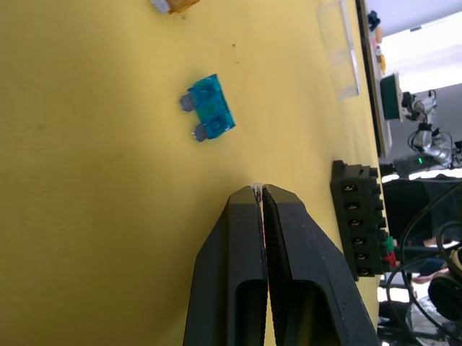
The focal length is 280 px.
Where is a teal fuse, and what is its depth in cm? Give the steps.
Position in the image: (204, 97)
Endpoints: (195, 82), (218, 136)
Apparent size = sqrt((218 - 195)**2 + (136 - 82)**2) = 59 px
Physical size ~ 1.8 cm
Depth = focal length * physical size / apparent size = 280 * 1.8 / 59 = 8.5 cm
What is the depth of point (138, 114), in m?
0.070
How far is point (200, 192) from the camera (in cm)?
8.5
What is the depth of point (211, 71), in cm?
9.8
